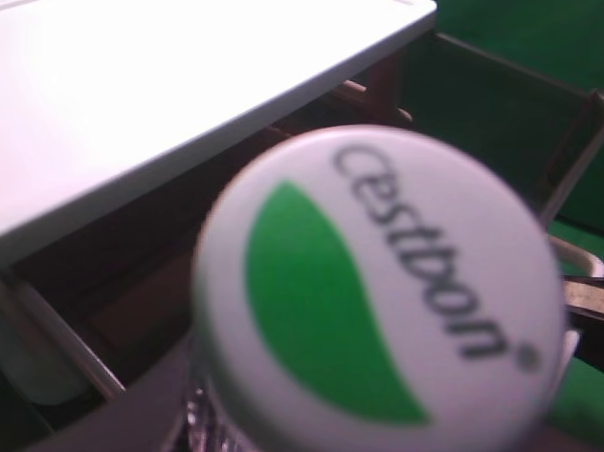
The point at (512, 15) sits 19 in from the camera.
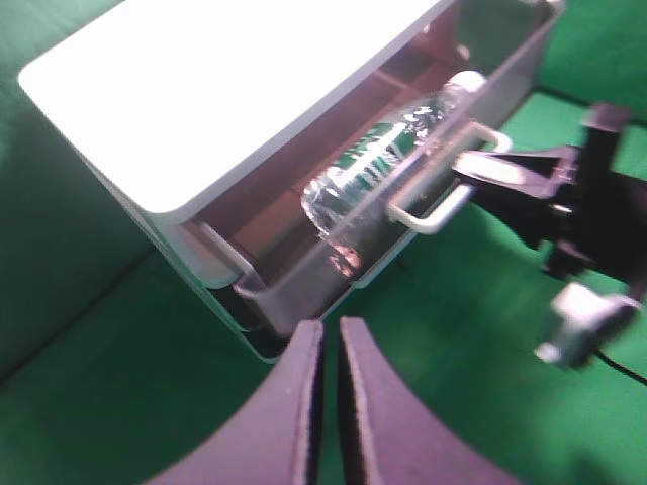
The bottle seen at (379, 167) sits 15 in from the camera.
